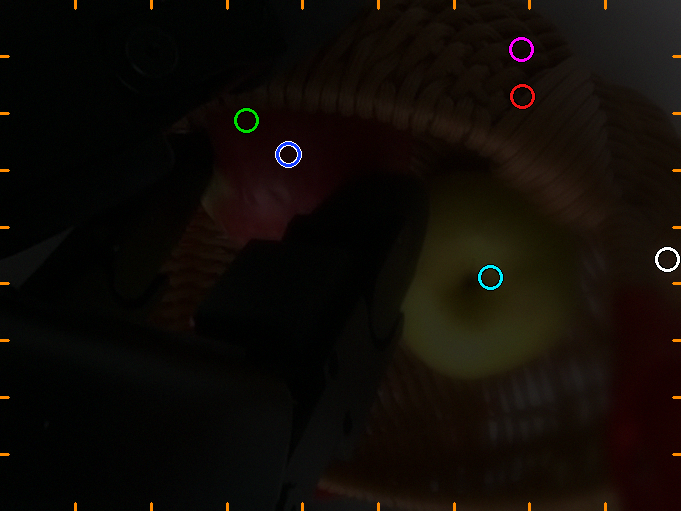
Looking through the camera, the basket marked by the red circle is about 0.134 m away.
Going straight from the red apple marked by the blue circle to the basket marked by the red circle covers 0.047 m.
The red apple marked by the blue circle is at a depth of 0.145 m.
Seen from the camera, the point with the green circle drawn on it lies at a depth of 0.143 m.
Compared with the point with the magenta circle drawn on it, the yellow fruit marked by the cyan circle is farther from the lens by 0.034 m.
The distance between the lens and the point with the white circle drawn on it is 0.154 m.
